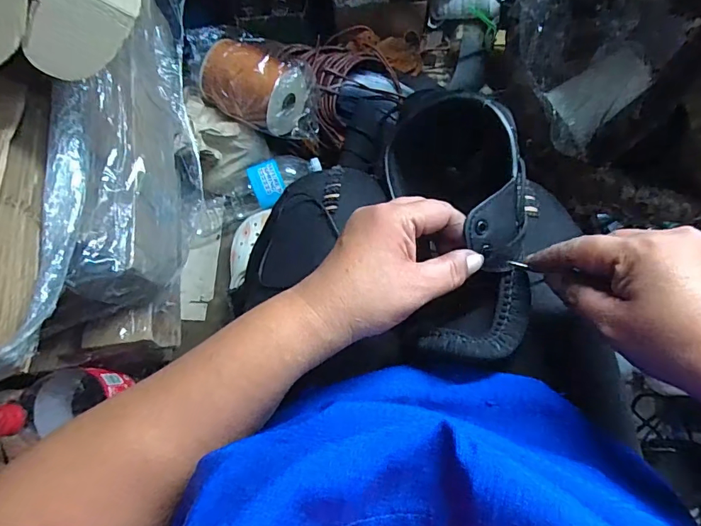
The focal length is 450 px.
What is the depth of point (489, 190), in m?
0.287
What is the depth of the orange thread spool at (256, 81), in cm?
72.2
